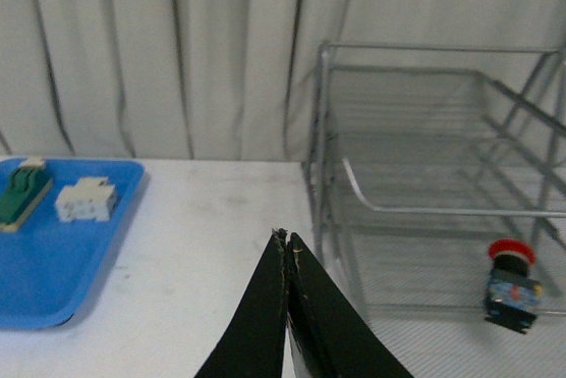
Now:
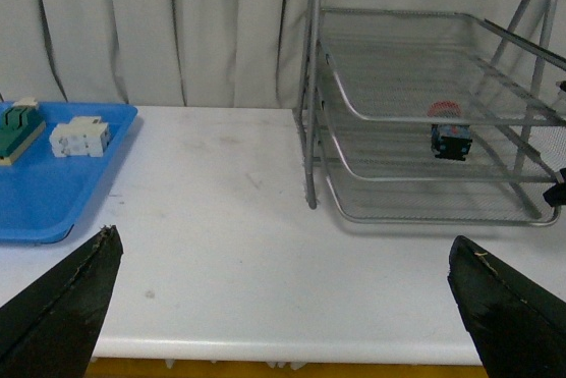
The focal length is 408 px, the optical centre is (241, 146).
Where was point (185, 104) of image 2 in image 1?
[192, 157]
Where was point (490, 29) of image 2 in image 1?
[502, 92]
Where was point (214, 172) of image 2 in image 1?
[221, 239]
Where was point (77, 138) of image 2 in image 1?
[83, 202]
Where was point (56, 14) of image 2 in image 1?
[63, 73]
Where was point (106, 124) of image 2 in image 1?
[112, 187]
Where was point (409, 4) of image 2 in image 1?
[419, 63]
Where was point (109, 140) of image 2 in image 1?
[115, 202]
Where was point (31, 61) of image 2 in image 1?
[38, 117]
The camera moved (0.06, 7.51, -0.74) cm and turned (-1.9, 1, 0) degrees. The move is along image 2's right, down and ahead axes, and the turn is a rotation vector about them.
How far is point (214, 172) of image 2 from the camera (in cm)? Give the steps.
In image 1: (221, 239)
Lens distortion: small
Without the rotation = (221, 239) rotated by (1.9, -1, 0) degrees = (214, 225)
Disparity in y = 225 − 172 = 53 px
Pixels from centre = 225 − 146 = 79 px
Depth = (focal length × move down − pixels from centre × move ahead) / disparity = (408 × 7.51 − 79 × (-0.74)) / 53 = (3064.08 − (-58.46)) / 53 = 3122.54 / 53 = 58.9 cm
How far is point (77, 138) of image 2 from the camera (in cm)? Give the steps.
In image 1: (83, 202)
Lens distortion: small
Without the rotation = (83, 202) rotated by (1.9, -1, 0) degrees = (75, 189)
Disparity in y = 189 − 138 = 51 px
Pixels from centre = 189 − 146 = 43 px
Depth = (focal length × move down − pixels from centre × move ahead) / disparity = (408 × 7.51 − 43 × (-0.74)) / 51 = (3064.08 − (-31.82)) / 51 = 3095.9 / 51 = 60.7 cm
